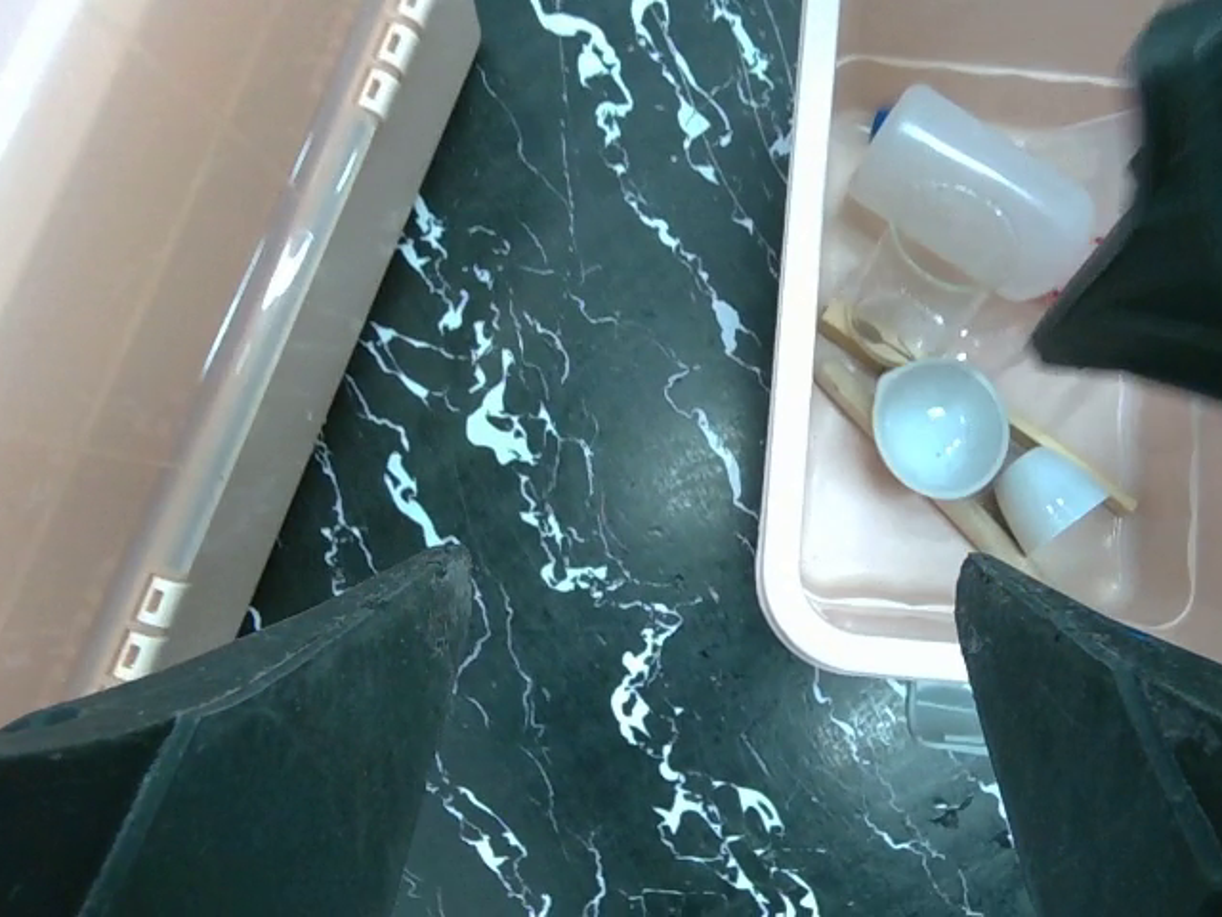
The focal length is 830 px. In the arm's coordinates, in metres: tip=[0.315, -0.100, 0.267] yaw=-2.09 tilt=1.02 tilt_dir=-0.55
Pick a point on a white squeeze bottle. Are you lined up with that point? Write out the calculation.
White squeeze bottle: pixel (982, 201)
Where the gripper would land if lowered straight down: (694, 577)
Error right in the image: about 0.127 m
Error up in the image: about 0.166 m
Image right, in the arm's axes = (cos(yaw), sin(yaw)) = (cos(-2.09), sin(-2.09)) = (-0.496, -0.868)
Image up, in the arm's axes = (-sin(yaw), cos(yaw)) = (0.868, -0.496)
Move = error right * image right + error up * image up = 0.127 * (-0.496, -0.868) + 0.166 * (0.868, -0.496) = (0.081, -0.193) m
Goal = tip + move = (0.315, -0.100) + (0.081, -0.193) = (0.396, -0.293) m
Length of the move = sqrt(0.081^2 + (-0.193)^2) = 0.209 m
Lined up (within 0.02 m)? 0.209 >= 0.02, so no
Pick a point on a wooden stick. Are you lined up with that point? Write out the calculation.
Wooden stick: pixel (846, 386)
Where the gripper would land if lowered straight down: (694, 577)
Error right in the image: about 0.073 m
Error up in the image: about 0.091 m
Image right, in the arm's axes = (cos(yaw), sin(yaw)) = (cos(-2.09), sin(-2.09)) = (-0.496, -0.868)
Image up, in the arm's axes = (-sin(yaw), cos(yaw)) = (0.868, -0.496)
Move = error right * image right + error up * image up = 0.073 * (-0.496, -0.868) + 0.091 * (0.868, -0.496) = (0.043, -0.108) m
Goal = tip + move = (0.315, -0.100) + (0.043, -0.108) = (0.358, -0.208) m
Length of the move = sqrt(0.043^2 + (-0.108)^2) = 0.116 m
Lined up (within 0.02 m)? 0.116 >= 0.02, so no
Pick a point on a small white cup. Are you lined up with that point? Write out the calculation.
Small white cup: pixel (942, 430)
Where the gripper would land if lowered straight down: (694, 577)
Error right in the image: about 0.112 m
Error up in the image: about 0.065 m
Image right, in the arm's axes = (cos(yaw), sin(yaw)) = (cos(-2.09), sin(-2.09)) = (-0.496, -0.868)
Image up, in the arm's axes = (-sin(yaw), cos(yaw)) = (0.868, -0.496)
Move = error right * image right + error up * image up = 0.112 * (-0.496, -0.868) + 0.065 * (0.868, -0.496) = (0.001, -0.129) m
Goal = tip + move = (0.315, -0.100) + (0.001, -0.129) = (0.316, -0.229) m
Length of the move = sqrt(0.001^2 + (-0.129)^2) = 0.129 m
Lined up (within 0.02 m)? 0.129 >= 0.02, so no
